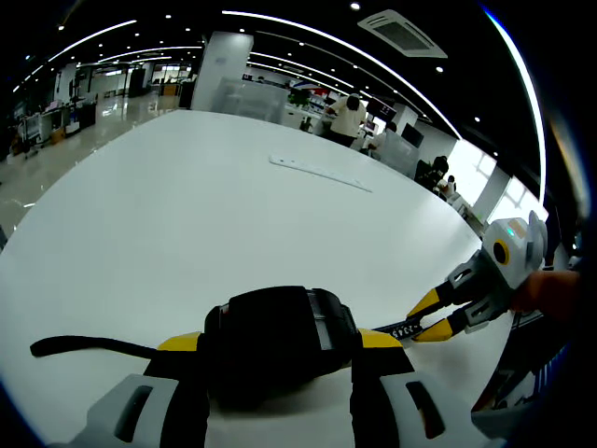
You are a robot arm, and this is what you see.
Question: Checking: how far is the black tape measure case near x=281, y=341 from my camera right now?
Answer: 7.0 centimetres

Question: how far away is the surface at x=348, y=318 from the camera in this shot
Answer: 9.3 centimetres

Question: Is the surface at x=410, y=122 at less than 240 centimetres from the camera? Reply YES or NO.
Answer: NO

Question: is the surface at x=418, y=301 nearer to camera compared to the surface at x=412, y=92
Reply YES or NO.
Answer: YES

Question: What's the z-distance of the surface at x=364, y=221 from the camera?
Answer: 33.4 centimetres

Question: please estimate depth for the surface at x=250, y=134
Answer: 51.8 centimetres

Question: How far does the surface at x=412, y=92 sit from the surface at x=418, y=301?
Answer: 618.0 centimetres

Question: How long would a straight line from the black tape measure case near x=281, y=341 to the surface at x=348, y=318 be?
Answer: 4.1 centimetres

